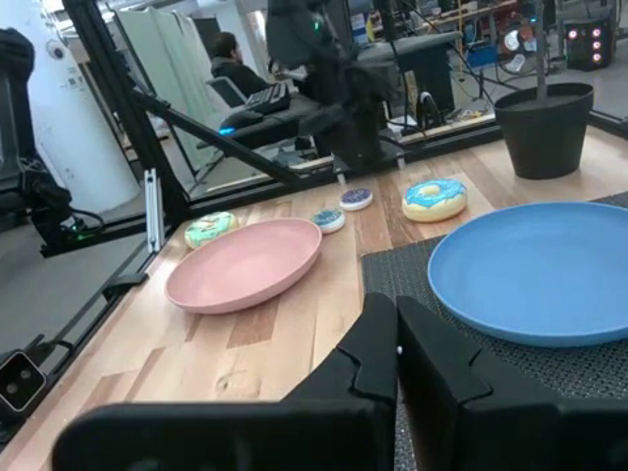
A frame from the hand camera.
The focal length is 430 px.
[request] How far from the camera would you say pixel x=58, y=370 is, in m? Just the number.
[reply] 0.459
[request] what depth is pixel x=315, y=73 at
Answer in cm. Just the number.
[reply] 51.4
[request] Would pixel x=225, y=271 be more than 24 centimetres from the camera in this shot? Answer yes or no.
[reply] Yes
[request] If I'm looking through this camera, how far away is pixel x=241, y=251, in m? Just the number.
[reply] 0.579
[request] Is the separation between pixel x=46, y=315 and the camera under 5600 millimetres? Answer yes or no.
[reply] Yes
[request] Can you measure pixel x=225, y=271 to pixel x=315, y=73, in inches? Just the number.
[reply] 10.5
